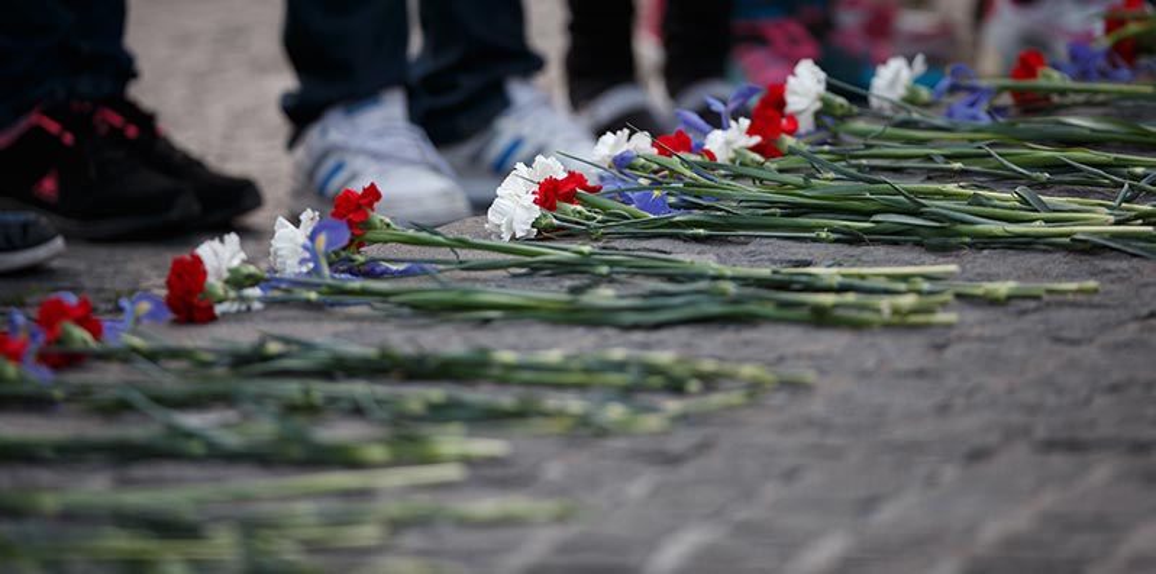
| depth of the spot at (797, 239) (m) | 1.52 |
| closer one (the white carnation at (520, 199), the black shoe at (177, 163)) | white carnation |
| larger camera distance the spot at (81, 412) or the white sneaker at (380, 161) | white sneaker at (380, 161) |
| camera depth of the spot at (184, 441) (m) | 1.14 |
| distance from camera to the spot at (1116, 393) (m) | 1.20 |
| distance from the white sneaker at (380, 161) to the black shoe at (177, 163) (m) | 0.26 |
